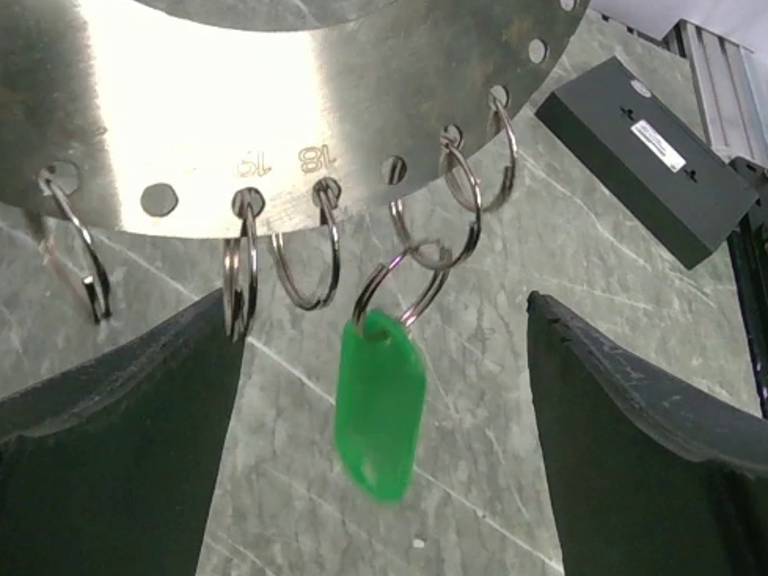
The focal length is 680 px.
Q: Tell me whether the grey metal disc is left or right of the end effector.
A: left
Q: Report the depth value at the grey metal disc. [centimeters]
A: 8.0
